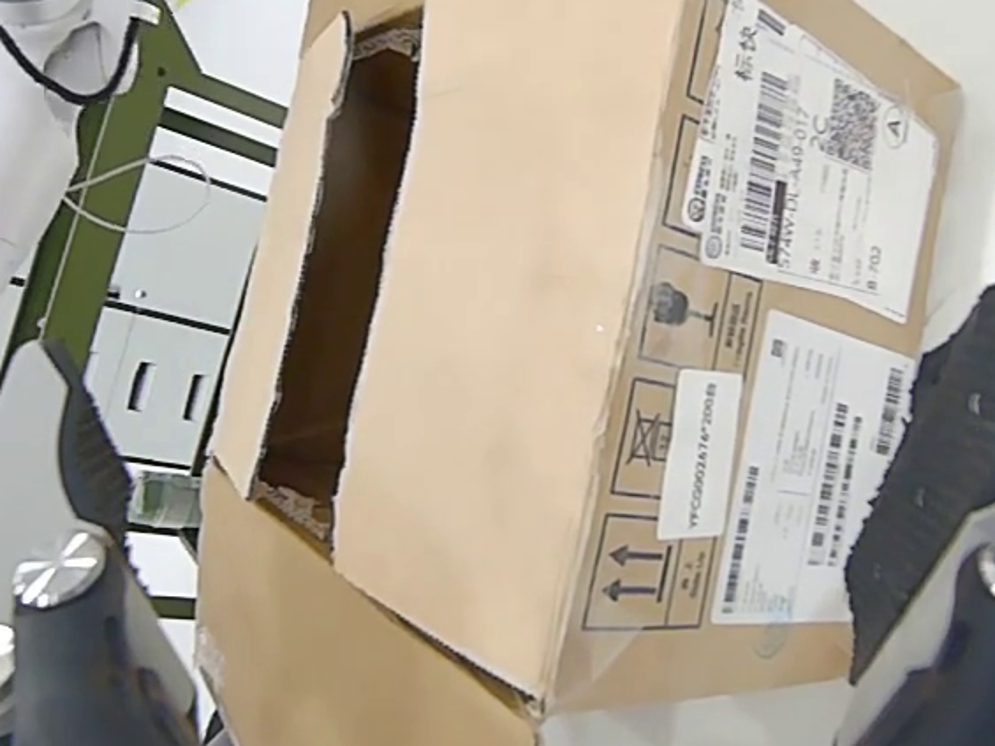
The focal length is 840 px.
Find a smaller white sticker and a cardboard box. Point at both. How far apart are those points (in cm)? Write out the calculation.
Smaller white sticker: pixel (701, 447), depth ≈ 24.6 cm
Cardboard box: pixel (576, 351), depth ≈ 23.7 cm
Difference across the image ≈ 4.8 cm
Depth difference = 24.6 - 23.7 = 0.9 cm
Distance = sqrt(difference across the image^2 + depth difference^2) = sqrt(4.8^2 + 0.9^2) = 4.9 cm
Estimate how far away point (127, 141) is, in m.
0.954
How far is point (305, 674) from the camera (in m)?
0.332
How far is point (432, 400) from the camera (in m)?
0.277
